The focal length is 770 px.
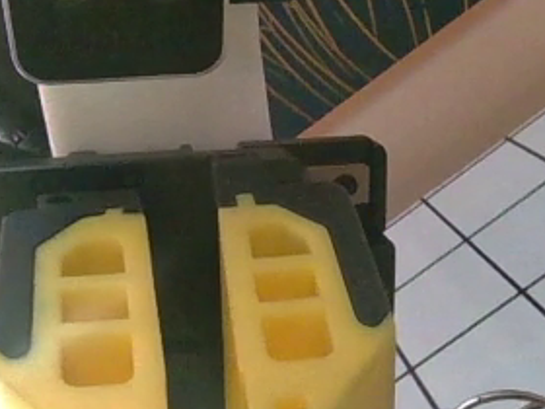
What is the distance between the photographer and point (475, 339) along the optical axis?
22.53 inches

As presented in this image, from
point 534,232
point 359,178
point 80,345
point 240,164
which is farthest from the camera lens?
point 534,232

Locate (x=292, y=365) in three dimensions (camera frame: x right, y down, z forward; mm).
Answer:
(3, 24, 116)

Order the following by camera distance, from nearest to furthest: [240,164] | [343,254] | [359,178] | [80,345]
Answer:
[80,345] → [343,254] → [240,164] → [359,178]

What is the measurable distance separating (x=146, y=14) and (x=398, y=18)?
0.649m

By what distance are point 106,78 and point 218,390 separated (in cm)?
7.4

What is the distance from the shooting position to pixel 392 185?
82.6 cm

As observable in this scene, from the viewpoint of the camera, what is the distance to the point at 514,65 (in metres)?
0.806

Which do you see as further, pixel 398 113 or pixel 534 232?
pixel 398 113

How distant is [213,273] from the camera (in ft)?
0.557

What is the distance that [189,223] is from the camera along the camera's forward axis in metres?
0.165

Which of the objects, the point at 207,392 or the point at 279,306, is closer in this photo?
the point at 279,306

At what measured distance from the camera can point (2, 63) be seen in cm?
21.7

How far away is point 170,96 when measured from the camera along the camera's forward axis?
6.78 inches

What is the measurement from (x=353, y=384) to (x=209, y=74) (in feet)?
0.271

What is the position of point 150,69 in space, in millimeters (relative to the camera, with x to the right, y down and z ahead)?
(-26, -29, 165)

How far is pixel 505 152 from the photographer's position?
745 millimetres

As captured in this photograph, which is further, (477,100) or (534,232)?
(477,100)

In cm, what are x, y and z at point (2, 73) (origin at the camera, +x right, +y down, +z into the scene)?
(-7.8, -3.8, 21.7)

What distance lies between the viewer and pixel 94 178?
15.9 cm

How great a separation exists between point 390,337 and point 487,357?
1.491 feet

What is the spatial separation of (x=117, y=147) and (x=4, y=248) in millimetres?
49

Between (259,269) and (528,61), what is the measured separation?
74.1cm
